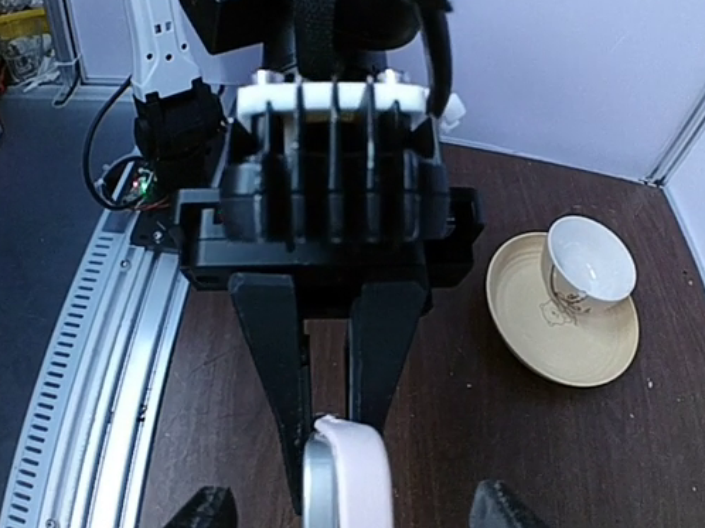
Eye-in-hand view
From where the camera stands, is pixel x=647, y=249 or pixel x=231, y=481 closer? Pixel x=231, y=481.
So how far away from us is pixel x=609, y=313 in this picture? About 0.516 metres.
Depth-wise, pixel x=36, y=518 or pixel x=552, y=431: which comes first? Pixel x=36, y=518.
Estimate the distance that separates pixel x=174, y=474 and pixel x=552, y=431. About 0.359 metres.
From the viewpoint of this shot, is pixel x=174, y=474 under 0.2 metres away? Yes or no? No.
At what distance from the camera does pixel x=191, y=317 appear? About 0.453 metres.
